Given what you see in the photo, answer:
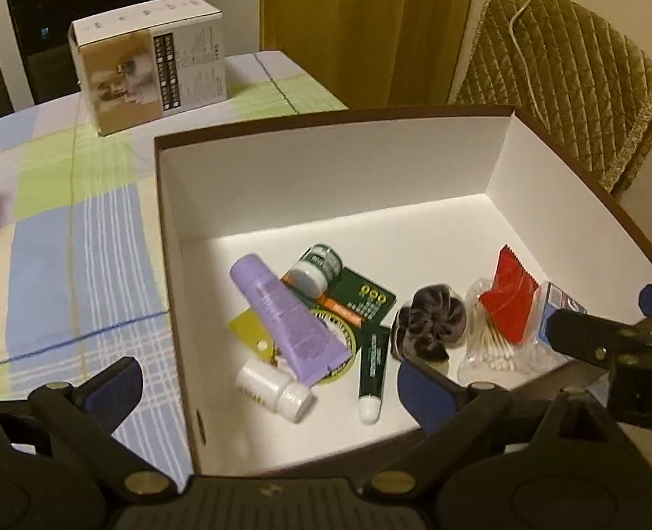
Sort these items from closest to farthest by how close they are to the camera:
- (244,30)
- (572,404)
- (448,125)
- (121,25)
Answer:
(572,404) < (448,125) < (121,25) < (244,30)

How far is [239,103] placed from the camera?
54.9 centimetres

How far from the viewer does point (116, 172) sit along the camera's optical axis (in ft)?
1.42

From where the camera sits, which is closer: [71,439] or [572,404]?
[71,439]

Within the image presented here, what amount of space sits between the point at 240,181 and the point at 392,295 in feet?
0.53

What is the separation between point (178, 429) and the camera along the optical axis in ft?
0.88

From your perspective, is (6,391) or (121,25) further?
(121,25)

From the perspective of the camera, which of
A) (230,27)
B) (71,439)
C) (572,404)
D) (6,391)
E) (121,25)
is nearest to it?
(71,439)

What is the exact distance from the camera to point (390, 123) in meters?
0.35

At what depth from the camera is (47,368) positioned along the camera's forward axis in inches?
10.92

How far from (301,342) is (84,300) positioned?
193 mm

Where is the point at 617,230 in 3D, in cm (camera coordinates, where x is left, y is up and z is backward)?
(-25.1, 2.8, -29.5)

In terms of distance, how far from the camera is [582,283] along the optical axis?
34.7 cm

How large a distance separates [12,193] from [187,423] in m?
0.43

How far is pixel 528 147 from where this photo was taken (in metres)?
0.38

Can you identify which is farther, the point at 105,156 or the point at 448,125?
the point at 105,156

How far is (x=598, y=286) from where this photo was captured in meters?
0.33

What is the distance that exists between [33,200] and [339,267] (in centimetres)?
35.3

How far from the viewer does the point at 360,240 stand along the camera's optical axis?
1.315 feet

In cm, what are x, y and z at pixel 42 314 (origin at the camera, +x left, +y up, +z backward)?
(24.6, -4.5, -30.7)

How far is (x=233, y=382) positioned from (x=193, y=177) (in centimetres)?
16.5

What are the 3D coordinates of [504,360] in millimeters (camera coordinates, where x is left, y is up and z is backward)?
(-144, -75, -309)

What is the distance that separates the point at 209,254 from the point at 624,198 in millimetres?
761
